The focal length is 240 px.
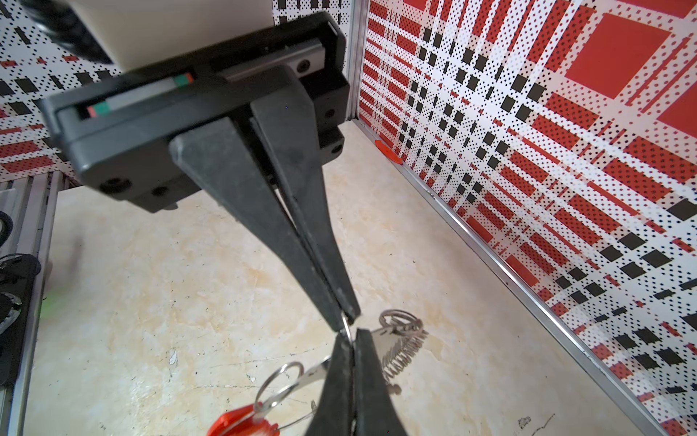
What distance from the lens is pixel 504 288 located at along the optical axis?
18.64 inches

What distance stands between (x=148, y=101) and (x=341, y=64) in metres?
0.07

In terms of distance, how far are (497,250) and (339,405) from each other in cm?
59.8

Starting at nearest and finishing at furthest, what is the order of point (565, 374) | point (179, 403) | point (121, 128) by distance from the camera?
1. point (121, 128)
2. point (179, 403)
3. point (565, 374)

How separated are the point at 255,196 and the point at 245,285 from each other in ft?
1.29

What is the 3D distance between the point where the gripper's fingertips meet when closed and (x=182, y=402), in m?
0.36

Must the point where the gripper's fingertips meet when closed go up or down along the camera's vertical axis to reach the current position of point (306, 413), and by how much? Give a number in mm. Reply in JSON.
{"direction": "down", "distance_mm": 200}

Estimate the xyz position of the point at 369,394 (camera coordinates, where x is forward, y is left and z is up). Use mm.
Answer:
(65, -5, -45)

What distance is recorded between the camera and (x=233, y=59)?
3.54 inches

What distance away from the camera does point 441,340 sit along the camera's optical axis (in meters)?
0.40

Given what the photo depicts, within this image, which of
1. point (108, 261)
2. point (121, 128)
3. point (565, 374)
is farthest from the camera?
point (108, 261)

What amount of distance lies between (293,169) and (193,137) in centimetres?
3.1

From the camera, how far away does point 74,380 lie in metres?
0.32

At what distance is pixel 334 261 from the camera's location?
0.295 ft

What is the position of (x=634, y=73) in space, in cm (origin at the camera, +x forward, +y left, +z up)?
(29.7, -34.2, 15.9)

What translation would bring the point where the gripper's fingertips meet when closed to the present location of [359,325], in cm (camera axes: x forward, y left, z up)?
(30.8, -1.3, -12.2)

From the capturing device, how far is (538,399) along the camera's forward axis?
1.203 feet

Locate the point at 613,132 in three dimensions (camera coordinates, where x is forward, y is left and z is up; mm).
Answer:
(331, -353, 103)

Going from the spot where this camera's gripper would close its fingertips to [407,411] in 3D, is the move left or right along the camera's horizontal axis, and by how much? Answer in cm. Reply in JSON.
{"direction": "right", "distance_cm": 7.7}

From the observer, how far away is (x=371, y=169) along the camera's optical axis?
0.65 metres

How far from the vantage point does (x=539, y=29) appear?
1.179ft

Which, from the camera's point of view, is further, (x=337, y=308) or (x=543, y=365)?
(x=543, y=365)

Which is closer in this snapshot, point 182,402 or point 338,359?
point 338,359

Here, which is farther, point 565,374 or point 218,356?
point 565,374

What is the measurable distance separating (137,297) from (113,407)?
139mm

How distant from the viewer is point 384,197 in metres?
0.59

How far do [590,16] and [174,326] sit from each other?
70.1 cm
